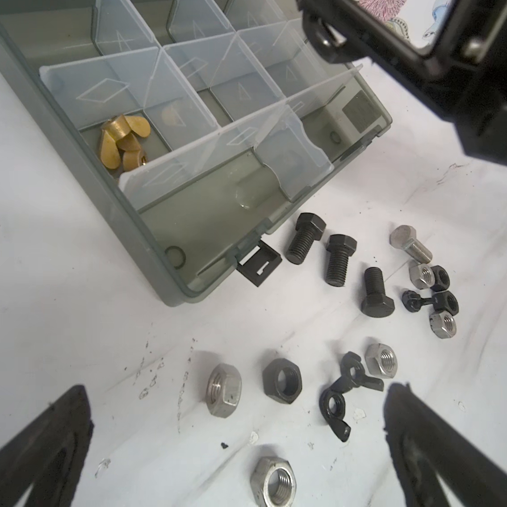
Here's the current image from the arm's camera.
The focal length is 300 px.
- If someone pokes the left side of the silver screw at pixel (402, 240) from the camera's perspective, does it slide closer or farther with respect to the silver nut at pixel (274, 463)?
= farther
- In a Ken Burns effect going from the silver screw at pixel (402, 240) to the black nut at pixel (286, 394), does the view drift right or left?
= left
- If the picture loses rows of pixels from its bottom, does the silver screw at pixel (402, 240) outlast the silver nut at pixel (274, 463)?
= yes
